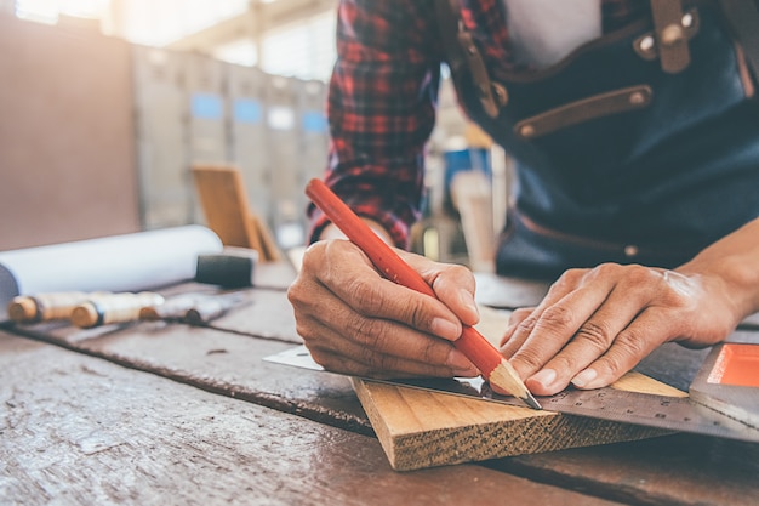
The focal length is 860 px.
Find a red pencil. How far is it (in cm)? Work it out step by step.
Position in the image: (417, 283)
Endpoints: (308, 183), (538, 407)
Size in the image = sqrt((538 - 308)**2 + (407 - 183)**2) = 321 px
Real size ~ 17.4 cm
Distance = focal length * real size / size in the image = 860 * 17.4 / 321 = 46.6 cm
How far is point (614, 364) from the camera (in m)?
0.442
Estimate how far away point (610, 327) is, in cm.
45.8
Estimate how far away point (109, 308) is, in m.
0.685
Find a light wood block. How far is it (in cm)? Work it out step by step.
Position in the image: (484, 421)
Endpoints: (372, 424), (685, 394)
Size in the image = sqrt((685 - 372)**2 + (424 - 394)**2) = 314 px
Real size ~ 14.4 cm
Distance = focal length * real size / size in the image = 860 * 14.4 / 314 = 39.4 cm
